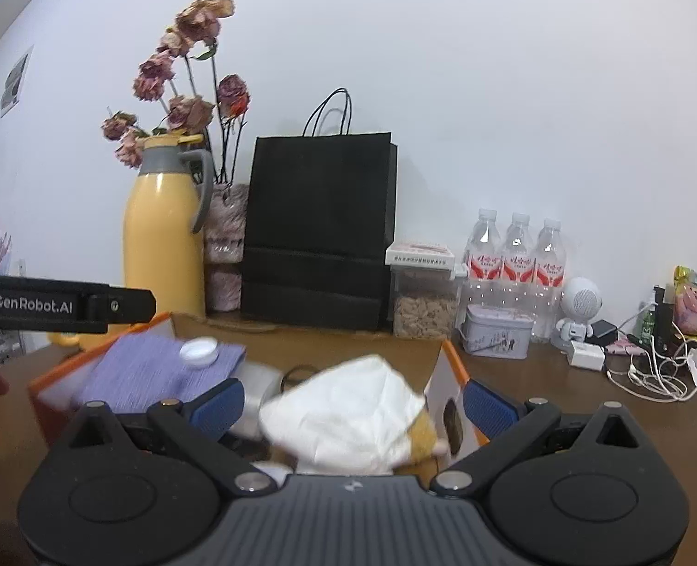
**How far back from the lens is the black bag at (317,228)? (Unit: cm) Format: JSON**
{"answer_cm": 55.6}

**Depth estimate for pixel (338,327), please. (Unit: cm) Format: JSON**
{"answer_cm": 56.1}

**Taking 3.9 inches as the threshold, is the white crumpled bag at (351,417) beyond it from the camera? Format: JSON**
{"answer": true}

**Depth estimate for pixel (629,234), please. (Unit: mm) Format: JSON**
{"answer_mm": 512}

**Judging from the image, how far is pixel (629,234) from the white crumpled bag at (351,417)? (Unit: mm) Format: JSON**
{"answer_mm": 664}

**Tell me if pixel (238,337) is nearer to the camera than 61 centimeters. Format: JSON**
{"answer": true}

